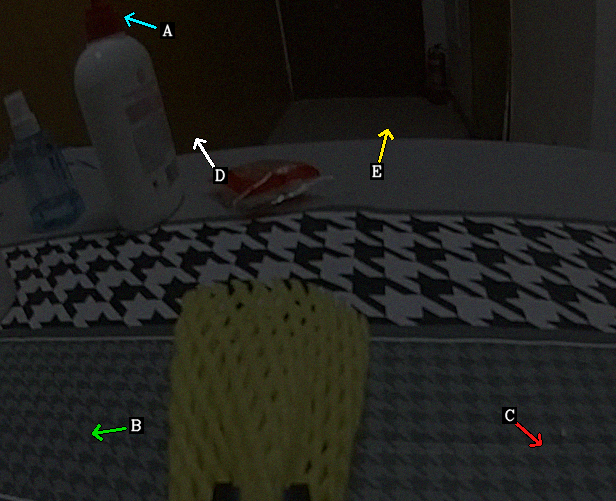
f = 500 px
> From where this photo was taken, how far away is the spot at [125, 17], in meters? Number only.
1.35
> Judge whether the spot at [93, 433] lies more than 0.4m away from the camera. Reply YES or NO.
NO.
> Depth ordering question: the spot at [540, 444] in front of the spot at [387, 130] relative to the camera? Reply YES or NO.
YES.
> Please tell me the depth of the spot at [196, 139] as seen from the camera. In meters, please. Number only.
1.91
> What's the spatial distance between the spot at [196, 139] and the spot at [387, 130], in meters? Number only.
1.43
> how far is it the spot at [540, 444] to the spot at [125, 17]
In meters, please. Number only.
1.58
